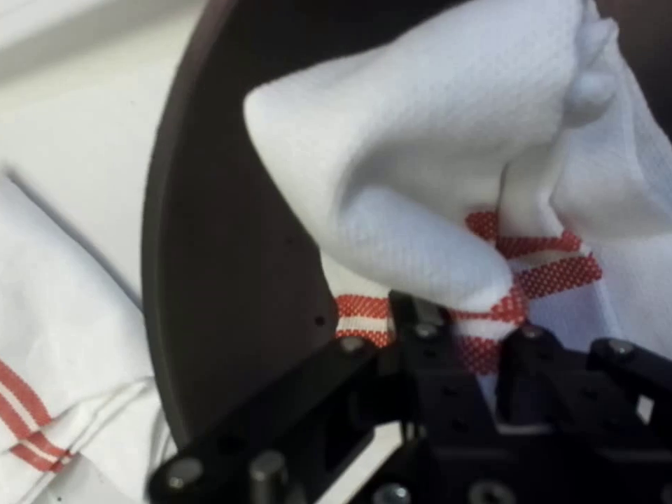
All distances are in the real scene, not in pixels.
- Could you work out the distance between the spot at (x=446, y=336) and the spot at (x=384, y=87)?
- 62 mm
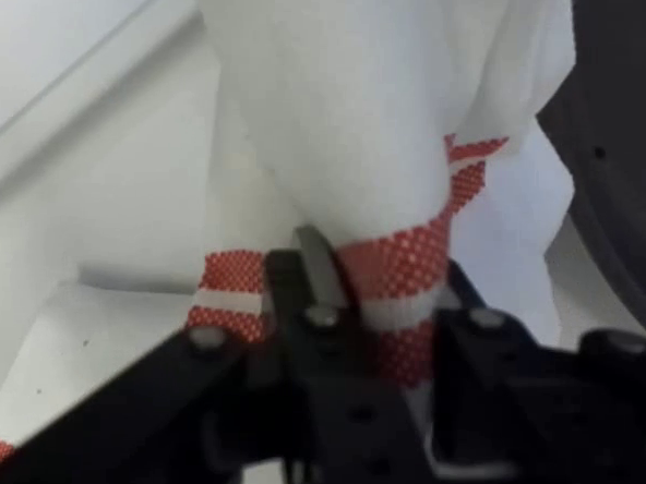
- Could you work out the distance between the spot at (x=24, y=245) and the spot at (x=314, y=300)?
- 173 mm
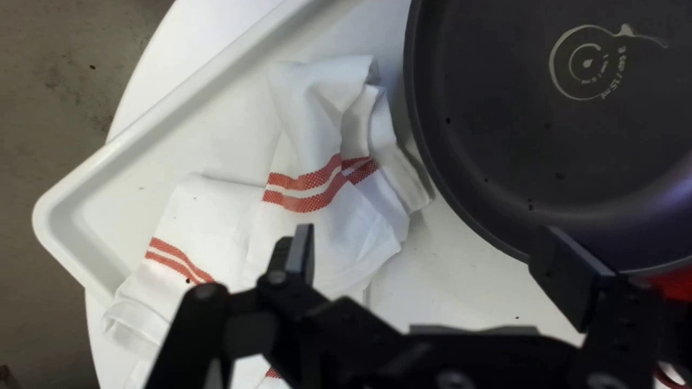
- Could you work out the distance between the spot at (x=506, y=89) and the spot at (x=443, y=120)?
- 57 mm
